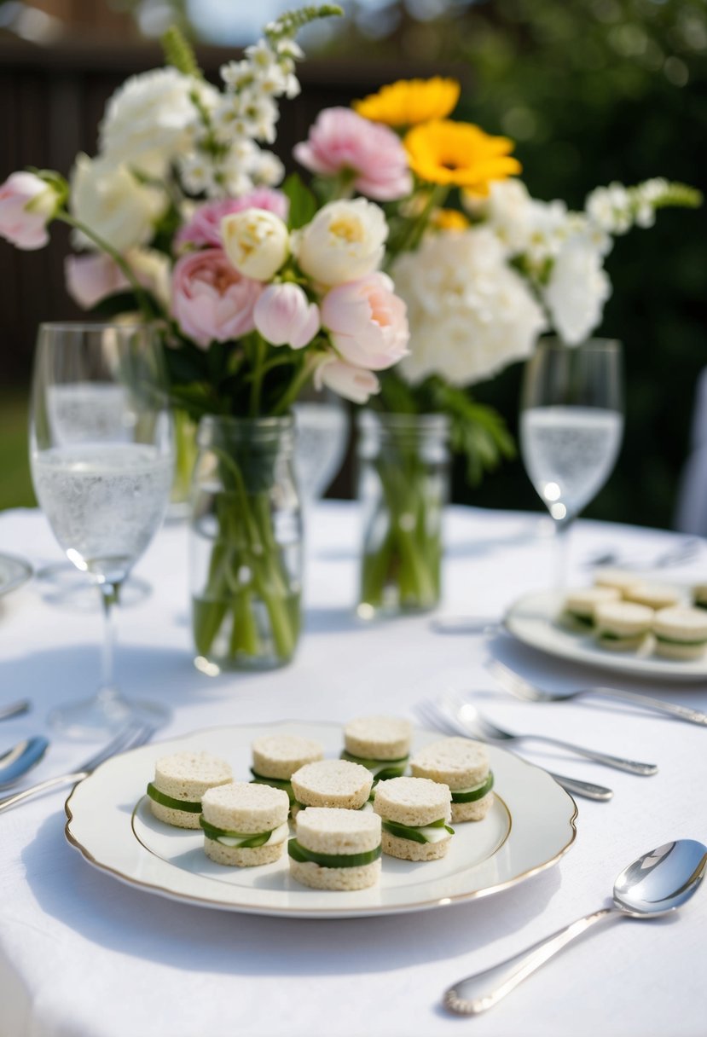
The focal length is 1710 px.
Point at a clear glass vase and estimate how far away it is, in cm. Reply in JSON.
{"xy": [246, 546], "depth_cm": 106.1}
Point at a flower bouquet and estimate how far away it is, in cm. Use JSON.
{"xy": [456, 302], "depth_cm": 116.5}
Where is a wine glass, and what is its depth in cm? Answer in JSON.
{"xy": [101, 473], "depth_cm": 93.3}
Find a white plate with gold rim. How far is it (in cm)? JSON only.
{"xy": [269, 887], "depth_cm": 74.2}
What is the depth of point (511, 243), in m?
1.218
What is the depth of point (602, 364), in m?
1.187
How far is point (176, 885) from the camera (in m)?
0.730
